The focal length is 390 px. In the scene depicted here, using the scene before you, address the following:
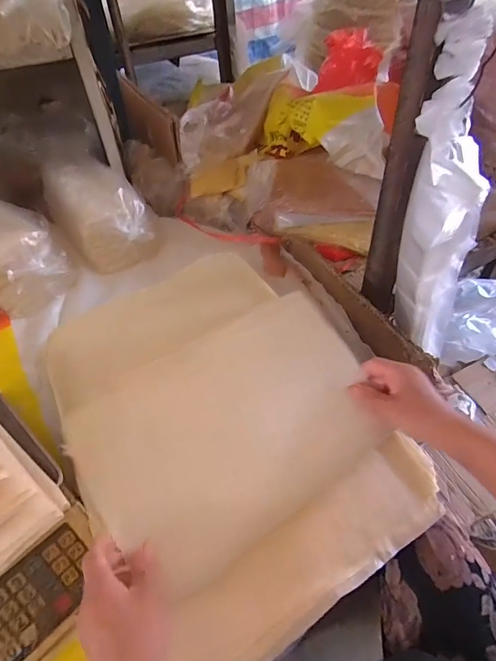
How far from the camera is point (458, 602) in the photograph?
0.449 meters

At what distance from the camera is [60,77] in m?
1.062

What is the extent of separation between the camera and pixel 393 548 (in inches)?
16.18

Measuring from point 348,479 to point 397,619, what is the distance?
0.207m

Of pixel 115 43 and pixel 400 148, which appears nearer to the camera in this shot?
pixel 400 148

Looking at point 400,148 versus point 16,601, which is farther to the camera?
point 400,148

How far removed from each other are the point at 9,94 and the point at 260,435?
1165mm

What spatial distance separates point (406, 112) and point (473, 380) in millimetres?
818

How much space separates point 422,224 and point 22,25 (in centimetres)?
70.7

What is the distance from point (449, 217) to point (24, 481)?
49.7cm

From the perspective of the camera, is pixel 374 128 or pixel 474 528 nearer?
pixel 374 128

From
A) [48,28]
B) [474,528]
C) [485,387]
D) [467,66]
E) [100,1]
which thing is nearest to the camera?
[467,66]

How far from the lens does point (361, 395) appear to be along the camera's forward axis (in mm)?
426

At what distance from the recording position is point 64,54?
70.1 centimetres

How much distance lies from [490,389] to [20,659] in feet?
3.566

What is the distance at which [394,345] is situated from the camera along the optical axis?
53.3 centimetres

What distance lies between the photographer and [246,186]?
84.9cm

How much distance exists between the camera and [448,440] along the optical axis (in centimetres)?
37.6

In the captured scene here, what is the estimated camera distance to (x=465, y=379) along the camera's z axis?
3.367 ft

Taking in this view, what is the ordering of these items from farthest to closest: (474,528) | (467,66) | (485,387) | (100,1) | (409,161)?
(100,1) > (485,387) > (474,528) > (409,161) > (467,66)

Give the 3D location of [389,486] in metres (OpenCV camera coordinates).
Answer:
(0.160, 0.177, 0.437)

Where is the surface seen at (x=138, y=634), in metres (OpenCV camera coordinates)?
(-0.087, 0.240, 0.307)

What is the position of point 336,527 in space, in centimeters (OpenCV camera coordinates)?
(9.6, 21.5, 42.2)
